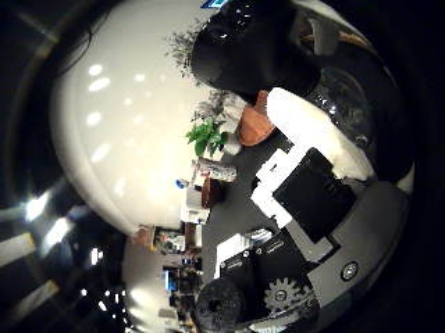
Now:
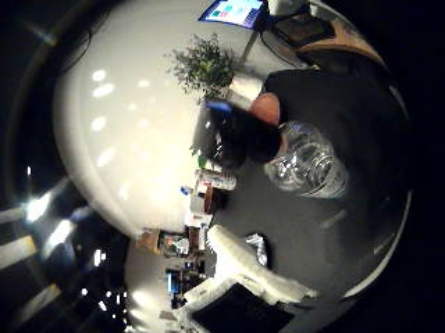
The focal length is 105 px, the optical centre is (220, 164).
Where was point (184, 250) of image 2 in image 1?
[180, 247]
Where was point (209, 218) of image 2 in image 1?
[206, 213]
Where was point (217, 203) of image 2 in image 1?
[215, 196]
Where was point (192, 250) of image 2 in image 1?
[189, 246]
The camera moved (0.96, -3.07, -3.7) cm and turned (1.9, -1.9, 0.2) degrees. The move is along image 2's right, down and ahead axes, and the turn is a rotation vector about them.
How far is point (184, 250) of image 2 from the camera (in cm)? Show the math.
Match in image 1: (180, 247)
Lens distortion: too large to triangulate
Depth by eye ≈ 121.7 cm
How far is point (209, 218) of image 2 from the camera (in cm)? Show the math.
Match in image 1: (206, 213)
Lens distortion: small
With the camera's turn undone = (206, 213) rotated by (-1.9, 1.9, -0.2) degrees = (210, 217)
Parallax in x = 210 - 209 = 1 px, too small to triangulate
Depth by eye ≈ 70.5 cm
